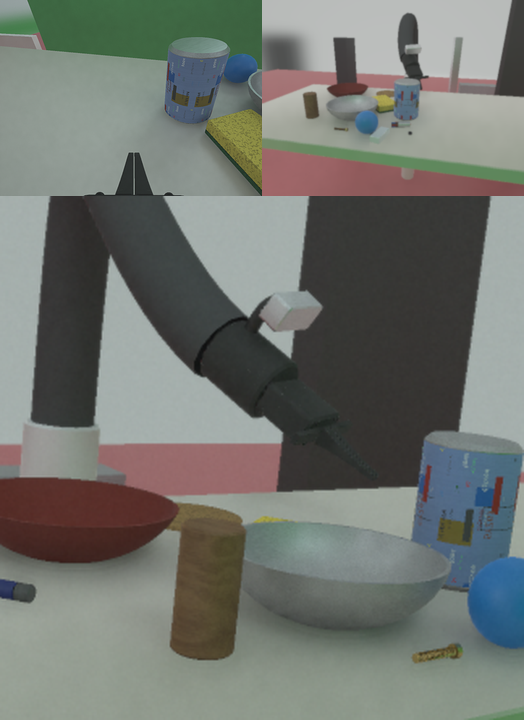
| real distance the can at 194,77 to pixel 13,120 | 30 centimetres |
| estimated depth of the can at 194,77 | 19 centimetres |
| pixel 49,141–the ball at 240,68 distance | 34 centimetres |
| the ball at 240,68 depth | 29 centimetres |
| additional distance pixel 50,60 beyond pixel 33,126 | 24 centimetres |
| pixel 156,30 z-depth | 74 centimetres |
